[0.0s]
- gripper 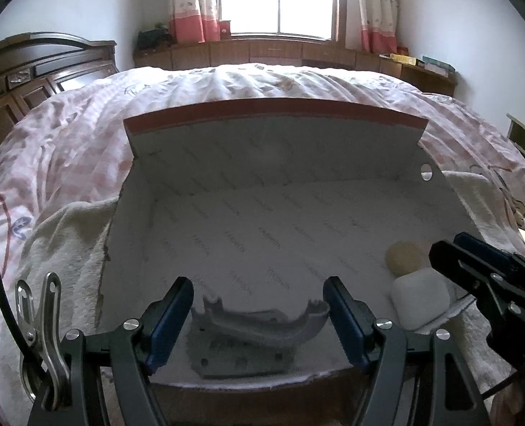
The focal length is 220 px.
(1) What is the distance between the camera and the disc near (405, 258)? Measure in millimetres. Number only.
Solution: 152
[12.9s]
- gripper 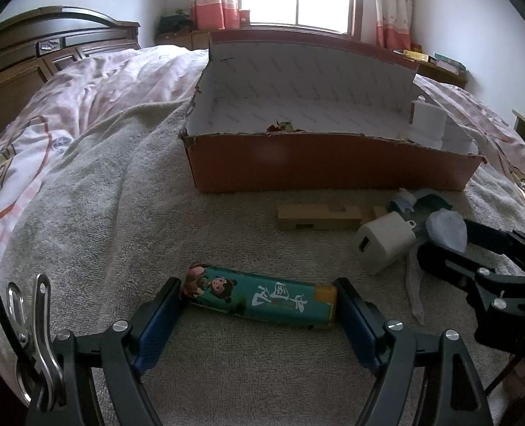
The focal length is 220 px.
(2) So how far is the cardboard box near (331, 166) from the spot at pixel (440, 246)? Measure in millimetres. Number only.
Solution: 86
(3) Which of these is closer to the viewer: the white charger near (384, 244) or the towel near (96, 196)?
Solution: white charger
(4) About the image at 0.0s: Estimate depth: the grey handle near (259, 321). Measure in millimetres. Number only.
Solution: 124
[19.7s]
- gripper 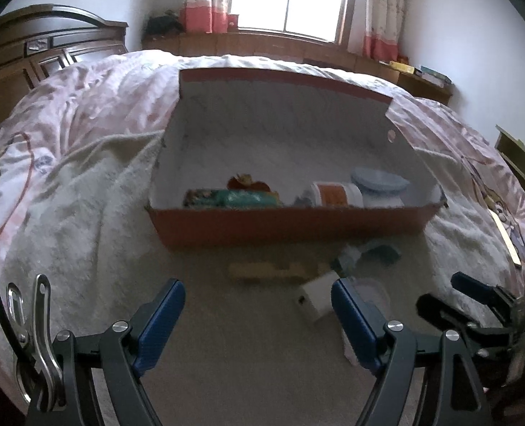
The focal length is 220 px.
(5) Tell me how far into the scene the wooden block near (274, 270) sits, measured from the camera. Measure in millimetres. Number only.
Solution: 155
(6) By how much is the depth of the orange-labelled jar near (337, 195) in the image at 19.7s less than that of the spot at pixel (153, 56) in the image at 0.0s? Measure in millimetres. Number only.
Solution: 1429
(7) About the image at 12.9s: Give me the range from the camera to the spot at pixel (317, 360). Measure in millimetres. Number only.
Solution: 89
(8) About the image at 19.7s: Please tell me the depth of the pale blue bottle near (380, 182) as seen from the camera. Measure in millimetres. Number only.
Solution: 198
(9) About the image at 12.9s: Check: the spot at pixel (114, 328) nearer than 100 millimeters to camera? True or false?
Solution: true
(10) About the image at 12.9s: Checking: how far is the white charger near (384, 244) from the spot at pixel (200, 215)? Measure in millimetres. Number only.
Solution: 111
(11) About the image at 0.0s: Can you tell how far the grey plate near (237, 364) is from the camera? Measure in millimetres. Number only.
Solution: 109
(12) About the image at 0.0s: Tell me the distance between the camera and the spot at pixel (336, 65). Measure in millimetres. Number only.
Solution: 1888
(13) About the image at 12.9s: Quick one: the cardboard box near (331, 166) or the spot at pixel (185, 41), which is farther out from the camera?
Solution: spot at pixel (185, 41)
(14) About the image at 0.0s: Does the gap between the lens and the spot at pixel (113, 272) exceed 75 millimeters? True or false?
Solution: true
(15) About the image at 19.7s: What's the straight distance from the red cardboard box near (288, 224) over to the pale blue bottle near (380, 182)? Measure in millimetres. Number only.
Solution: 114
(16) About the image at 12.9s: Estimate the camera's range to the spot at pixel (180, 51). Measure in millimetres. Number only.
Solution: 810
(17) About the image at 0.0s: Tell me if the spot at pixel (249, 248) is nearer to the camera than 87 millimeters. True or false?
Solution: false
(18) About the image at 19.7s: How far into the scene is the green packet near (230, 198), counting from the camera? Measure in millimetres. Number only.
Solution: 177
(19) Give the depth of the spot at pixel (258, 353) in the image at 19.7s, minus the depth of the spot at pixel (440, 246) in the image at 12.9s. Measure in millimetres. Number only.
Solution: 27
